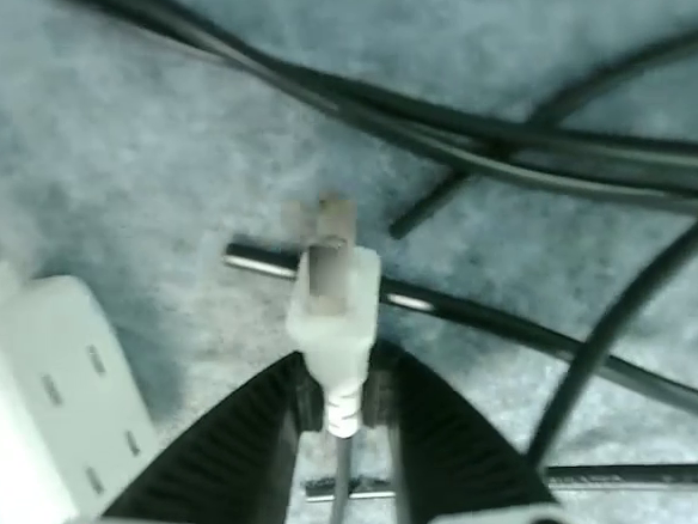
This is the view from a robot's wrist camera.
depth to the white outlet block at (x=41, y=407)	4.9 in
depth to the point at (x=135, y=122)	4.2 in
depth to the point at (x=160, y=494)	3.3 in
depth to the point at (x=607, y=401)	4.6 in
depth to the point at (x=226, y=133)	4.1 in
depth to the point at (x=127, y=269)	5.1 in
